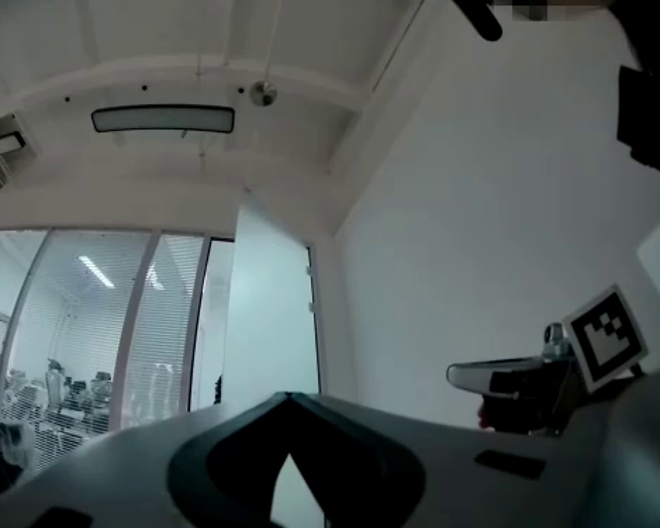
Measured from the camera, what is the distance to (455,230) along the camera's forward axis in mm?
901

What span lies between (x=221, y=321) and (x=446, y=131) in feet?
5.73

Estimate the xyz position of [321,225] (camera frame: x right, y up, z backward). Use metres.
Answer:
(-0.081, 0.386, -2.147)

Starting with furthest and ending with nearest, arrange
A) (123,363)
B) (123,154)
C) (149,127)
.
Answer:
1. (123,154)
2. (149,127)
3. (123,363)

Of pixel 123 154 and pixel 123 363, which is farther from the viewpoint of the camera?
pixel 123 154

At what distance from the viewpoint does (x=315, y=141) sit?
2.52 metres

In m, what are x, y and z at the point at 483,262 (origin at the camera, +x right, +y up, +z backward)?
(0.593, 0.017, -0.756)

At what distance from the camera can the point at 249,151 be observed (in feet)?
7.97

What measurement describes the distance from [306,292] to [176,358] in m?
1.05

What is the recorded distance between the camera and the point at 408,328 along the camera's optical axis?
1.07 m

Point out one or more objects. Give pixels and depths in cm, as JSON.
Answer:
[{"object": "pale panel", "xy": [273, 309], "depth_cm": 113.1}]

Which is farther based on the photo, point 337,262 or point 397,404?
point 337,262

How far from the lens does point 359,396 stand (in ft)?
4.38

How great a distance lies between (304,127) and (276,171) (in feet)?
2.06

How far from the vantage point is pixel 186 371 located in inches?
40.64

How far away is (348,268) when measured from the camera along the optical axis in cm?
179.4

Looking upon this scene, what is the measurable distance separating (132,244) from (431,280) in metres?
2.10

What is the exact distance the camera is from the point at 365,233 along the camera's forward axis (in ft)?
5.31
